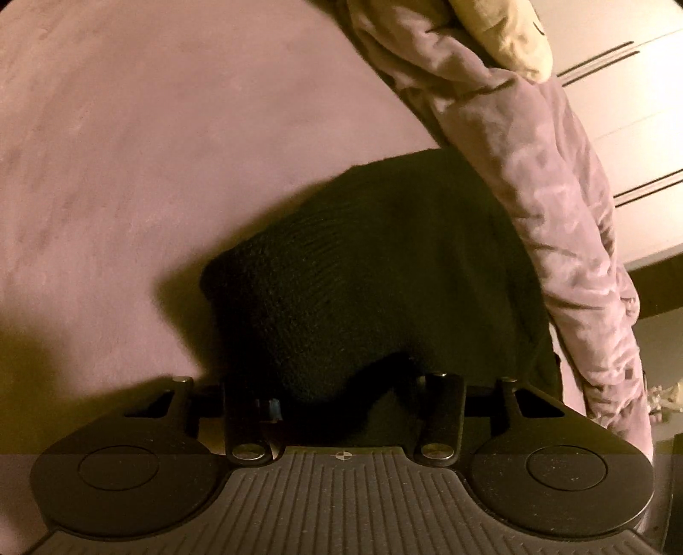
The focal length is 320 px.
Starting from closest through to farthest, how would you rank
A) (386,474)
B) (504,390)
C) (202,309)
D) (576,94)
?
1. (386,474)
2. (504,390)
3. (202,309)
4. (576,94)

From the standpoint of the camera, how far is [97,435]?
0.172 ft

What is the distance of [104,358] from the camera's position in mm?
90

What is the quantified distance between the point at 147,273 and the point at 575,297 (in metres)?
0.516

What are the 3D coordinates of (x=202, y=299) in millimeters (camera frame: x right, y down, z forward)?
(-59, 7, 125)

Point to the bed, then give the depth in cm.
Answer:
[149, 150], 12.2 cm

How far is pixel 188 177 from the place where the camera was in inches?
5.25

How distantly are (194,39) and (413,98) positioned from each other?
0.871ft

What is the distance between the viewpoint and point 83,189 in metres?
0.096

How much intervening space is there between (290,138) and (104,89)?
121mm

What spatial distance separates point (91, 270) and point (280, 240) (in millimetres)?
78

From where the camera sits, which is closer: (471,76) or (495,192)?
(471,76)

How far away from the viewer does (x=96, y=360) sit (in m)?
0.088

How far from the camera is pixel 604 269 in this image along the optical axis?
39.2 centimetres

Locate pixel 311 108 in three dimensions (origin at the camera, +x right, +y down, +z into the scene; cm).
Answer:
(-2.3, -12.9, 20.8)

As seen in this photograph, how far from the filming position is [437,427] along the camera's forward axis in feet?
0.229

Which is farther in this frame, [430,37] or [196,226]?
[430,37]

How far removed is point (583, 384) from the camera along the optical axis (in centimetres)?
51.2
